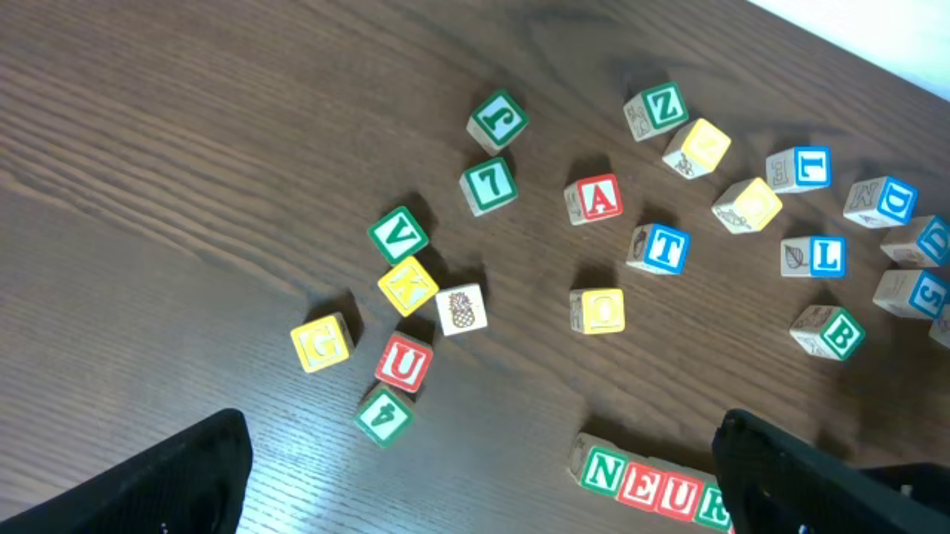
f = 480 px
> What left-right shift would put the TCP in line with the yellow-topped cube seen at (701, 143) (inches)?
Right by 6.4in
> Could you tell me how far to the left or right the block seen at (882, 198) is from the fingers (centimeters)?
Right by 31.1cm
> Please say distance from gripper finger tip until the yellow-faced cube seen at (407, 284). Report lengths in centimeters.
23.1cm
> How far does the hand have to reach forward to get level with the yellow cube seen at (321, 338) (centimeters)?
18.9cm
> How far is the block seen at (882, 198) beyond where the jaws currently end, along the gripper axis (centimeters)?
28.4cm
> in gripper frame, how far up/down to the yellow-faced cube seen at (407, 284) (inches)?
Down by 3.1in
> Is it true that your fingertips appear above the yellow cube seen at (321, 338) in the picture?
No
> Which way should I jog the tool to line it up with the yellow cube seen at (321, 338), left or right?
Left
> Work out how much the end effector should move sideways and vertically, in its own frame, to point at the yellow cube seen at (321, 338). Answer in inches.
Left by 4.0in, then down by 4.2in
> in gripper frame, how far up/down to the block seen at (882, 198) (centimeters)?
Down by 4.1cm
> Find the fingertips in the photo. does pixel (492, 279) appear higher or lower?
Higher
